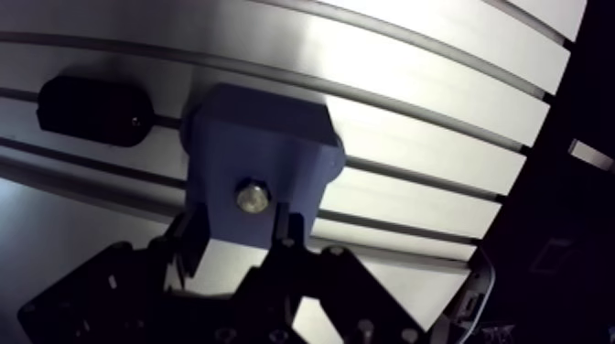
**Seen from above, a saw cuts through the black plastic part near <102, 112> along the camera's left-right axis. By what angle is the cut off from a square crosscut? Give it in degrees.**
71

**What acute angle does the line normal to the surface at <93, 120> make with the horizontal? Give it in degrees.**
80

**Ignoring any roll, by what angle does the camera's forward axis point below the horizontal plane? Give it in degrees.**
62

